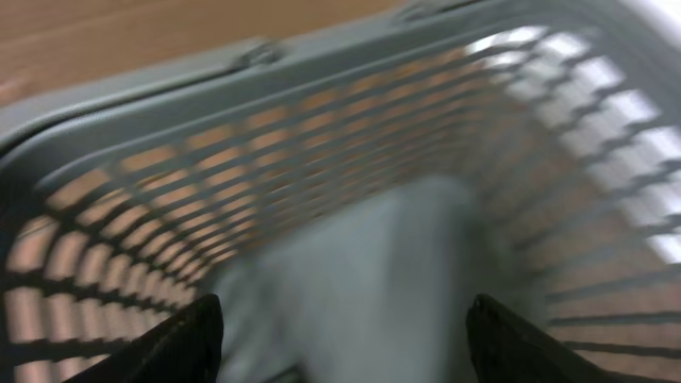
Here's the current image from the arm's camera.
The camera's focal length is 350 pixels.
Given the wrist camera frame, should the end effector be moved up or down to point directly at the grey basket at (x=512, y=95)? Reply in plain English. Up, in the camera frame.
sideways move needed to align with the grey basket at (x=512, y=95)? Reply in plain English. Roughly 6.3 in right for the grey basket at (x=512, y=95).
Determine if the end effector, advanced 20 in along its pointing direction, would still be short of the grey basket at (x=512, y=95). True or false? false
